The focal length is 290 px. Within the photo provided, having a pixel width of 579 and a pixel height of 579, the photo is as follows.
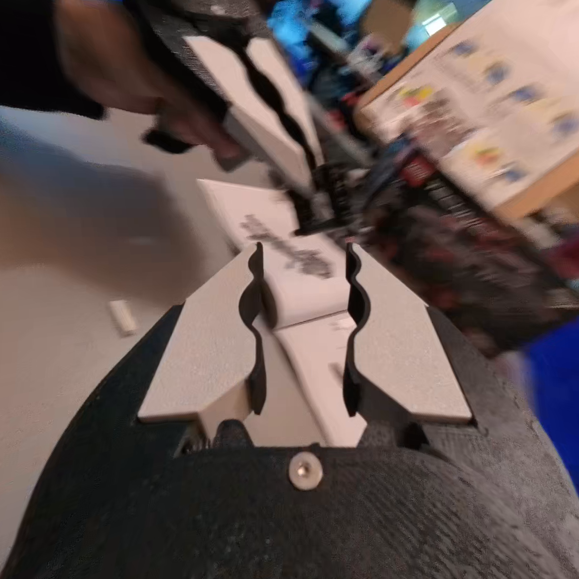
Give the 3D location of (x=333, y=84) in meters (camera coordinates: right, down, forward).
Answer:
(0.419, -1.866, 2.456)

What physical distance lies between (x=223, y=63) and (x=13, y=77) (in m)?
0.139

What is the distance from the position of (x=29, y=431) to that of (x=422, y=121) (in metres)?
0.579

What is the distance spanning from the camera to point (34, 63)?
177 millimetres

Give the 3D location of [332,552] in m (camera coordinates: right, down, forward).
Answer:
(0.007, 0.037, 0.044)

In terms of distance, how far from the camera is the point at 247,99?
15.2 centimetres

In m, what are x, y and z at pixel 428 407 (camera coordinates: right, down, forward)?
(0.031, 0.026, 0.064)

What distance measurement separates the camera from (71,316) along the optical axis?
0.176 metres

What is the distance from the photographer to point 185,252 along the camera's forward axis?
243 mm

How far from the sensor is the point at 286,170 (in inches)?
6.47

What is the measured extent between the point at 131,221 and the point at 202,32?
0.142 metres

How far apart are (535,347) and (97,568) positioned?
593 mm

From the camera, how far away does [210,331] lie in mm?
85

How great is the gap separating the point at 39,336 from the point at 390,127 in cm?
52.8

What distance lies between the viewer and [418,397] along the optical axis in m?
0.066

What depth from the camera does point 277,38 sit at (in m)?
0.185

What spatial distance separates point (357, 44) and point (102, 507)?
7.875ft

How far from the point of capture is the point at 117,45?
160mm
